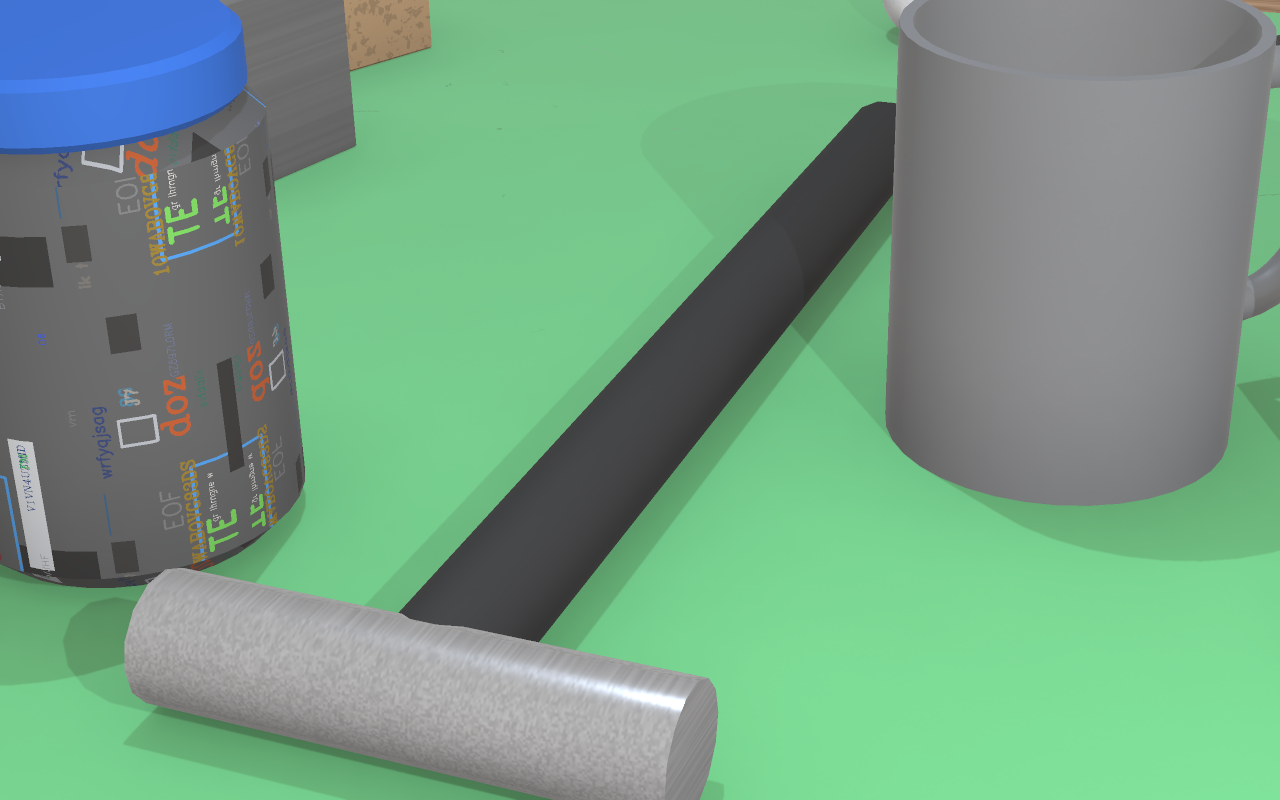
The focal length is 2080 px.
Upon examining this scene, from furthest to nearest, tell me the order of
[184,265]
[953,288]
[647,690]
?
1. [953,288]
2. [184,265]
3. [647,690]

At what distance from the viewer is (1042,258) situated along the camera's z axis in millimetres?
445

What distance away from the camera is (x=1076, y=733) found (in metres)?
0.394

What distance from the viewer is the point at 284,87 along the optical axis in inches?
25.89

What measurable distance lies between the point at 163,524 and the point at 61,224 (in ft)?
0.229

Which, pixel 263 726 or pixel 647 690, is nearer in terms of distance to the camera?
pixel 647 690

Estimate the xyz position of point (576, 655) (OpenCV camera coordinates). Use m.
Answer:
(-0.011, 0.046, 0.374)

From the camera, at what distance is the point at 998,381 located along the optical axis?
1.516ft

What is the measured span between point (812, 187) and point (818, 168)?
15mm

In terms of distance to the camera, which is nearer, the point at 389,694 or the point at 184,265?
the point at 389,694

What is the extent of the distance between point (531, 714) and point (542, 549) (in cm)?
5.5

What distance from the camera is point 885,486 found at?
1.575 ft

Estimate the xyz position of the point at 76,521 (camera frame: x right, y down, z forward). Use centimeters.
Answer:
(-11.7, 2.5, 43.3)

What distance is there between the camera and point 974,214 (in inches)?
17.69

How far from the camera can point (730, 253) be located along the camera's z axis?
54.4 centimetres

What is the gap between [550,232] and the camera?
0.622 meters

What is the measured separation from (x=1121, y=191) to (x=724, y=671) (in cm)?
13.0
